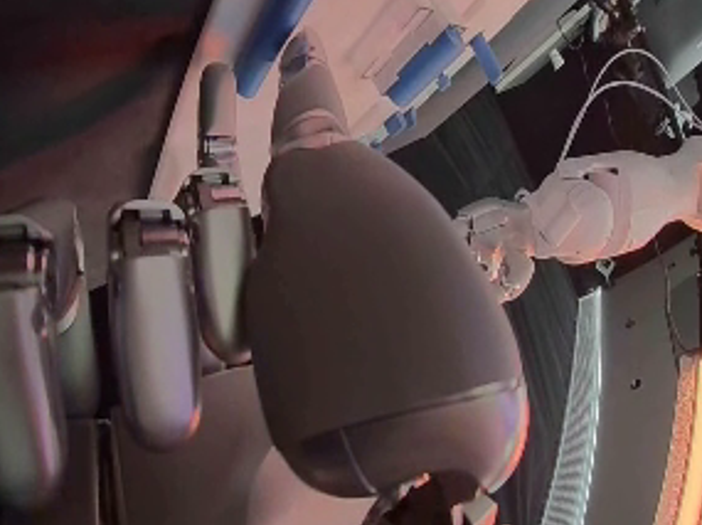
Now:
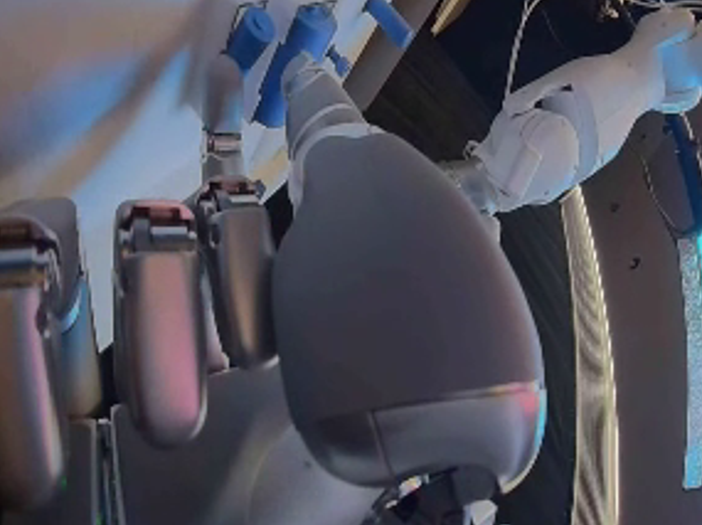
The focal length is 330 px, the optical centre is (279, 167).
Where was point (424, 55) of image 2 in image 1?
[483, 110]
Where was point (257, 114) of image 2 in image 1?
[391, 90]
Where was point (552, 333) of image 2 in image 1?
[542, 423]
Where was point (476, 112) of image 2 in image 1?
[517, 177]
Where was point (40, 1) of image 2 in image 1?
out of view
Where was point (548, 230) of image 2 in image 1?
[562, 325]
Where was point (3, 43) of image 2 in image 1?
out of view
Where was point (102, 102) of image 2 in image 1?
[317, 28]
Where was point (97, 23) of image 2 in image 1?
out of view
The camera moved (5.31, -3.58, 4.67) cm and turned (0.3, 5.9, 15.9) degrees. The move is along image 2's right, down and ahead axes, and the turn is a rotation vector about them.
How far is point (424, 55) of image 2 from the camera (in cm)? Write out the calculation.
Same point in image 1: (483, 110)
Lens distortion: too large to triangulate
Depth by eye: about 222.0 cm
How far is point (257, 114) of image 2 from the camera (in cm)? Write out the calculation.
Same point in image 1: (391, 90)
Lens distortion: too large to triangulate
Depth by eye: about 18.2 cm
